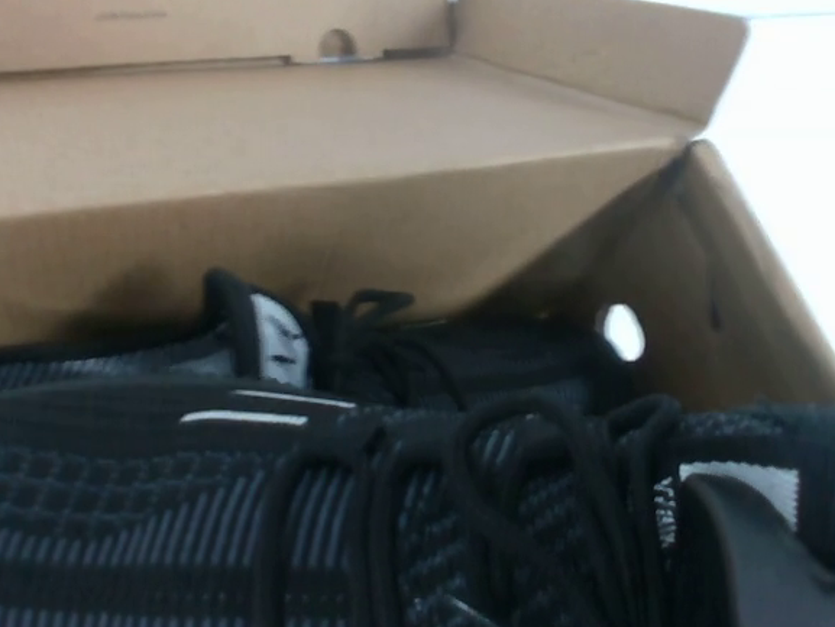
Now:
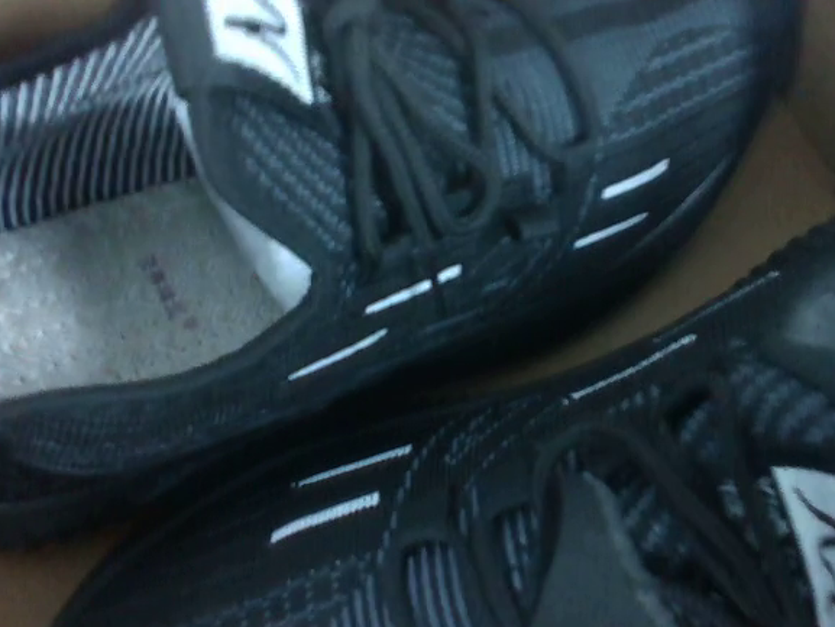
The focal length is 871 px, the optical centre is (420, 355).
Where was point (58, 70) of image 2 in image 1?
[142, 353]
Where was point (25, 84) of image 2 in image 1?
[118, 358]
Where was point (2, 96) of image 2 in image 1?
[100, 362]
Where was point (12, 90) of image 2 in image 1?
[108, 360]
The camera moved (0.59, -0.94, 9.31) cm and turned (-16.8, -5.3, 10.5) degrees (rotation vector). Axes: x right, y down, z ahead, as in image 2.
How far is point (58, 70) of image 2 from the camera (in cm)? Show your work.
Same point in image 1: (142, 353)
Lens distortion: small
Without the rotation = (142, 353) rotated by (16.8, 5.3, -10.5) degrees = (201, 140)
Disparity in x = 201 - 58 = 143 px
Pixels from centre = 201 - 420 = -219 px
Depth = (focal length × move right - pixels from centre × move ahead) / disparity = (871 × 0.59 - (-219) × 9.31) / 143 = (513.89 - (-2038.89)) / 143 = 2552.78 / 143 = 17.9 cm
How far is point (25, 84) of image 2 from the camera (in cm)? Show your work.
Same point in image 1: (118, 358)
Lens distortion: small
Without the rotation = (118, 358) rotated by (16.8, 5.3, -10.5) degrees = (179, 150)
Disparity in x = 179 - 25 = 154 px
Pixels from centre = 179 - 420 = -241 px
Depth = (focal length × move right - pixels from centre × move ahead) / disparity = (871 × 0.59 - (-241) × 9.31) / 154 = (513.89 - (-2243.71)) / 154 = 2757.6 / 154 = 17.9 cm
